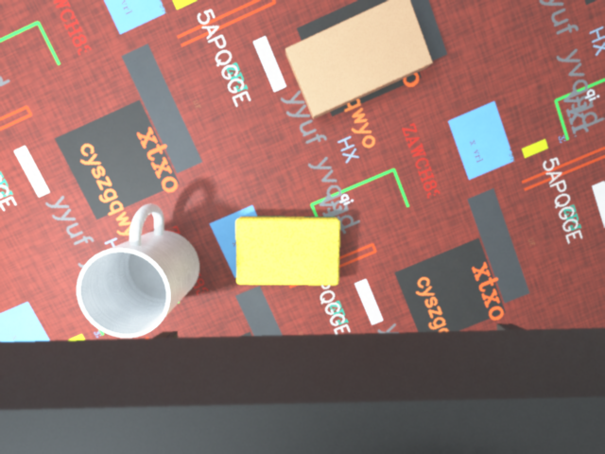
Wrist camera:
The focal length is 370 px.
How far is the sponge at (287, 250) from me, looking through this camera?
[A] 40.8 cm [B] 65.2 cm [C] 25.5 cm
A

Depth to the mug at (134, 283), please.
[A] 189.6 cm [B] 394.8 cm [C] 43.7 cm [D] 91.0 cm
C

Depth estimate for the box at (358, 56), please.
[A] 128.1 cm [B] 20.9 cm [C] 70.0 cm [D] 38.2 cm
D

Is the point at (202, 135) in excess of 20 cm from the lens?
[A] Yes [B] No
A

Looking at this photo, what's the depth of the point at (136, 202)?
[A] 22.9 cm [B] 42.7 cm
B

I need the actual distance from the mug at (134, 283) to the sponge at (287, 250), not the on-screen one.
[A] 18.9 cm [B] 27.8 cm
A

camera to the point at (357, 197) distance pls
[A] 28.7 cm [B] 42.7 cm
B

